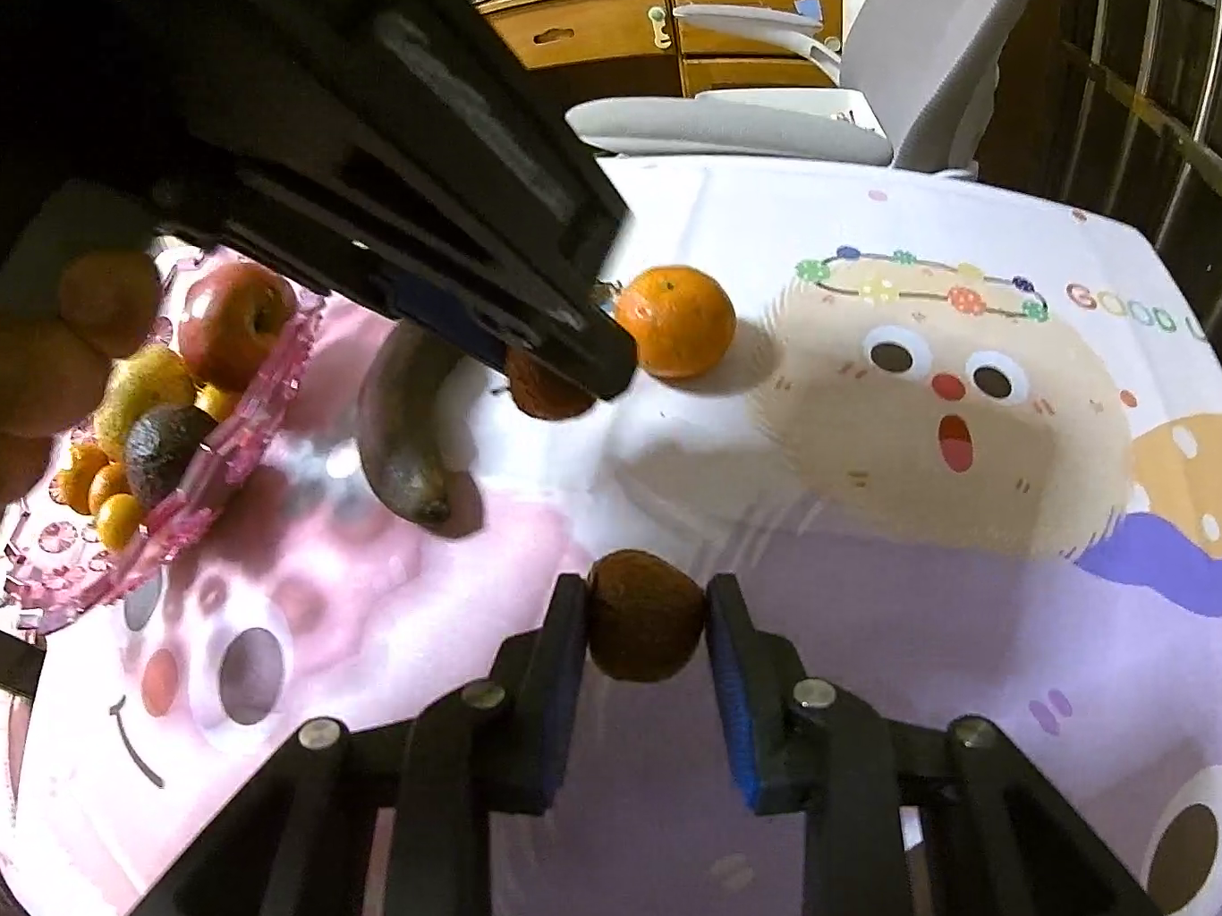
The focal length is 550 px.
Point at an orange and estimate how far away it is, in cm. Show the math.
Location: (680, 317)
Edges: (651, 268), (705, 372)
Apparent span = √((705 − 651)² + (372 − 268)²) = 117 px
True span ≈ 4.4 cm
Depth = focal length × true span / apparent span = 550 × 4.4 / 117 = 20.7 cm
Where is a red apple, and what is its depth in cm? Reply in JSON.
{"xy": [238, 309], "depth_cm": 19.4}
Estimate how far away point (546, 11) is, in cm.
82.1
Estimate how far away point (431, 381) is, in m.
0.218
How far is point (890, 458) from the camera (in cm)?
17.9
